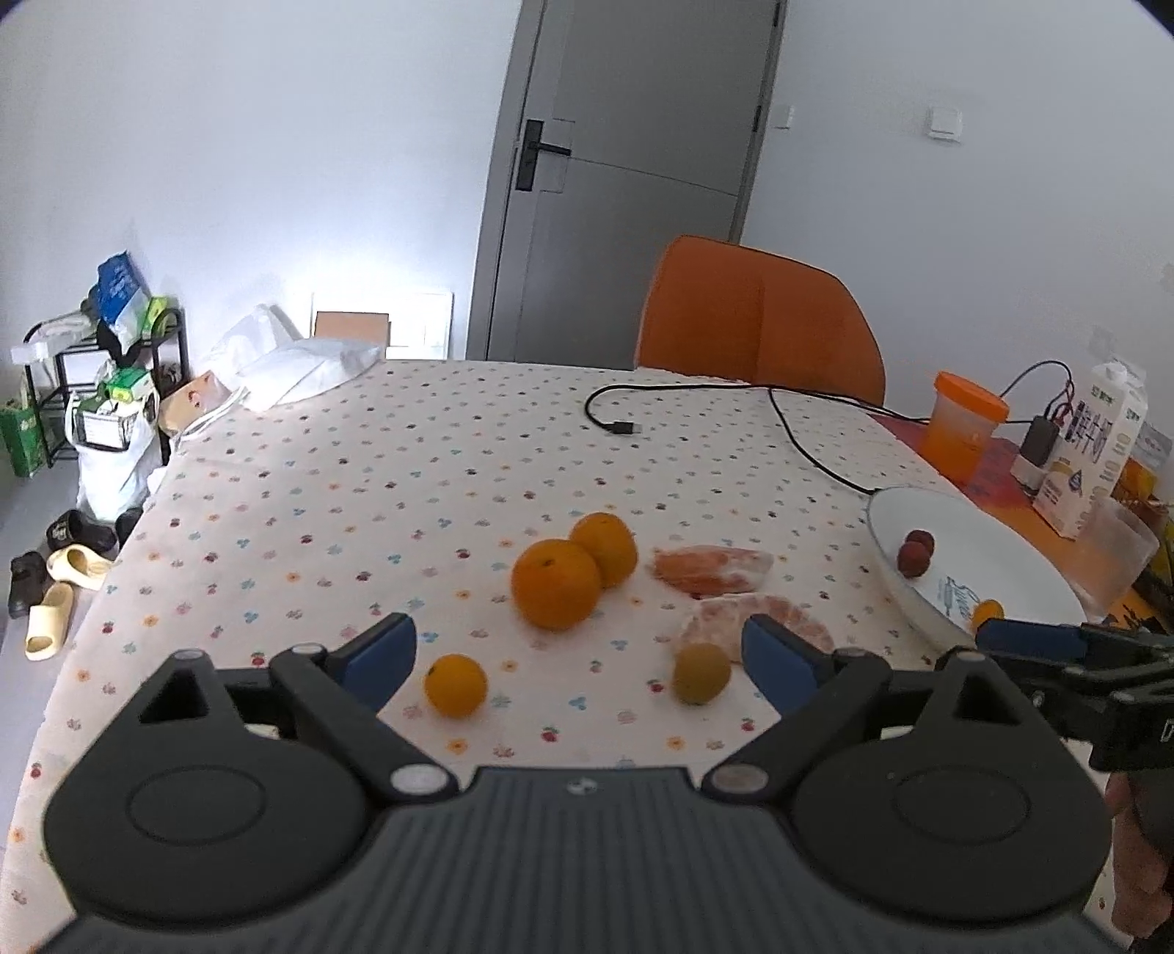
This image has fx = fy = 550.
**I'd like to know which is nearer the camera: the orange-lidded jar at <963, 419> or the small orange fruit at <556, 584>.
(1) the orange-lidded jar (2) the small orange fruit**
2

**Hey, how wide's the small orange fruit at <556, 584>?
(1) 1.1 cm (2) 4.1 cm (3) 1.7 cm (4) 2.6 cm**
2

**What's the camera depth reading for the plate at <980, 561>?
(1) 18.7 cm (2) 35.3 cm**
2

